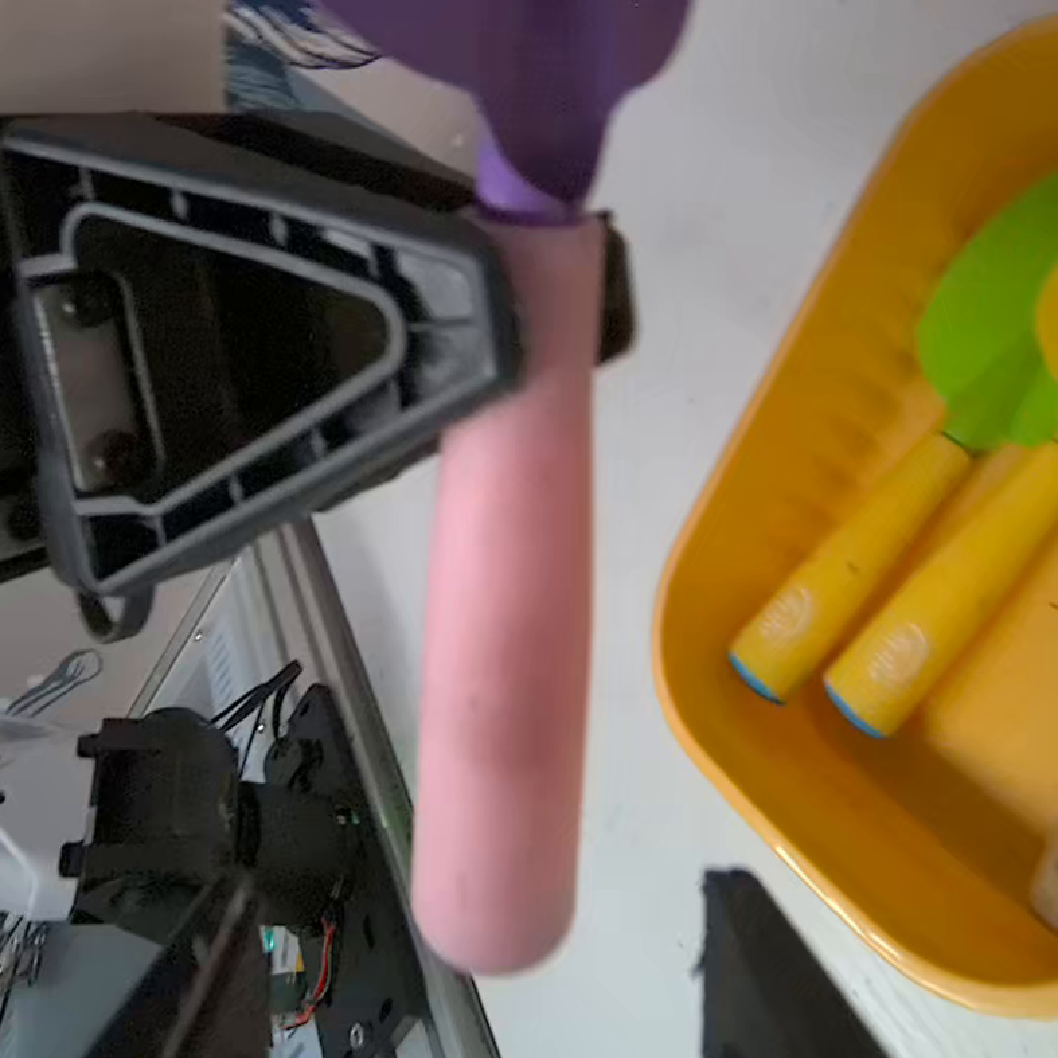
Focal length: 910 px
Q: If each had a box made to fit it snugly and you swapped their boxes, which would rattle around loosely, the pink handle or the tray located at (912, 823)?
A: the pink handle
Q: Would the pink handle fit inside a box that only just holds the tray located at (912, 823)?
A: yes
